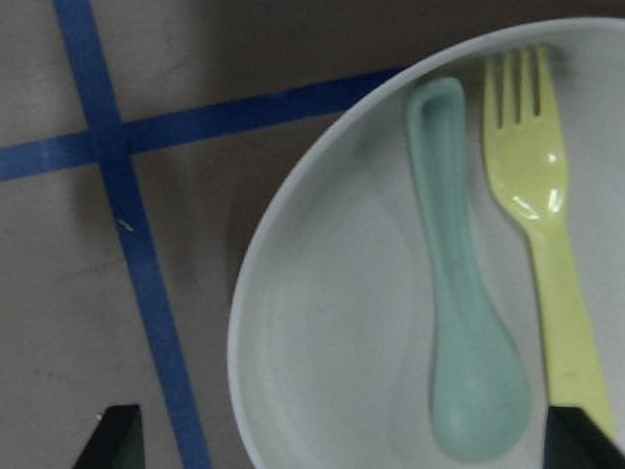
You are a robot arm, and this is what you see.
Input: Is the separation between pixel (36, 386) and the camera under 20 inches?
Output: Yes
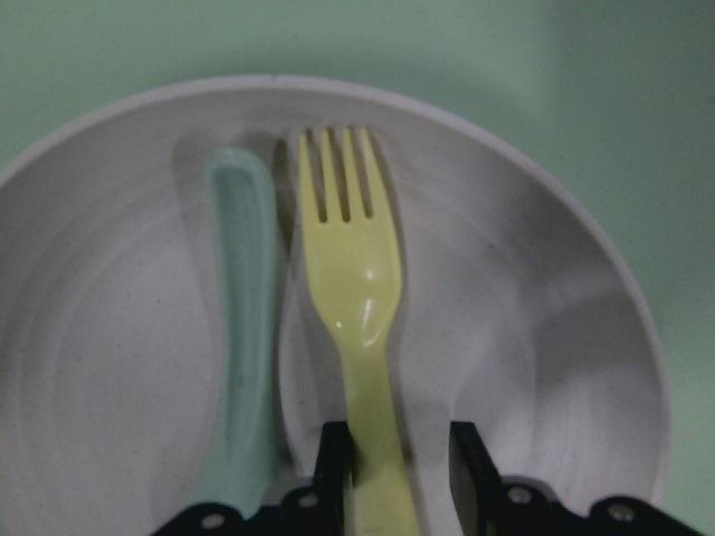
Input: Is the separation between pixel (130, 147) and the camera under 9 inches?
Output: Yes
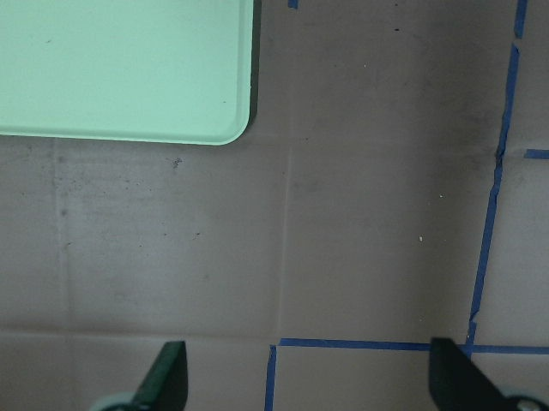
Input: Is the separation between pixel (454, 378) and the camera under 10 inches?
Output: Yes
